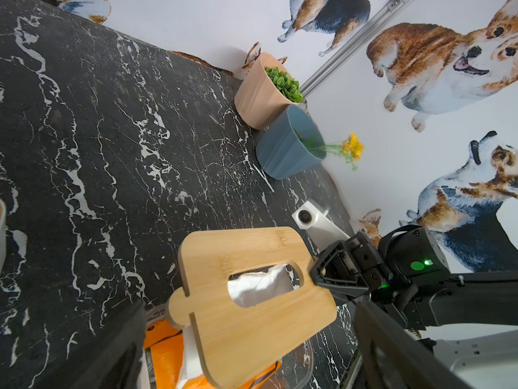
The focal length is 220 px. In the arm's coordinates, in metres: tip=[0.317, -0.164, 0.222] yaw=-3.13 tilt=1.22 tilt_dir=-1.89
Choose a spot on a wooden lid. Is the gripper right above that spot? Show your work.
Wooden lid: at (252, 323)
Spot straight below the gripper: (174, 328)
Error right in the image ~ 0.061 m
Error up in the image ~ 0.006 m
Image right, in the arm's axes = (cos(yaw), sin(yaw)) = (cos(-3.13), sin(-3.13)) = (-1.000, -0.012)
Image up, in the arm's axes = (-sin(yaw), cos(yaw)) = (0.012, -1.000)
Move = error right * image right + error up * image up = 0.061 * (-1.000, -0.012) + 0.006 * (0.012, -1.000) = (-0.061, -0.007) m
New position = tip + move = (0.317, -0.164) + (-0.061, -0.007) = (0.256, -0.171) m
Distance to move = sqrt((-0.061)**2 + (-0.007)**2) = 0.061 m
Lined up (within 0.02 m)? 0.061 >= 0.02, so no
